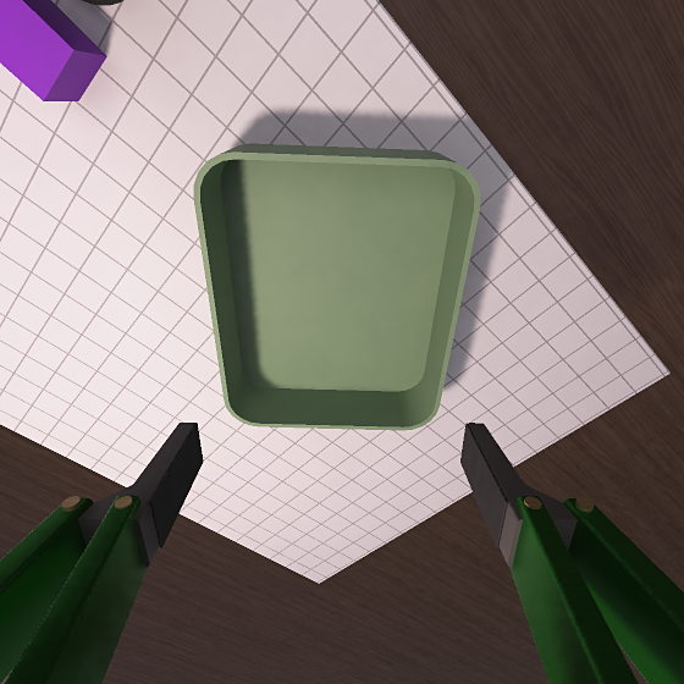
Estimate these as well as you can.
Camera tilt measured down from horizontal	59°
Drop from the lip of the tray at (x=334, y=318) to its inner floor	0.07 metres
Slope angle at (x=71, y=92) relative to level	90°
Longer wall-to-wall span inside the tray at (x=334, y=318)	0.28 metres
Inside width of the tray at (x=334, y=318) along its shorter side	0.23 metres
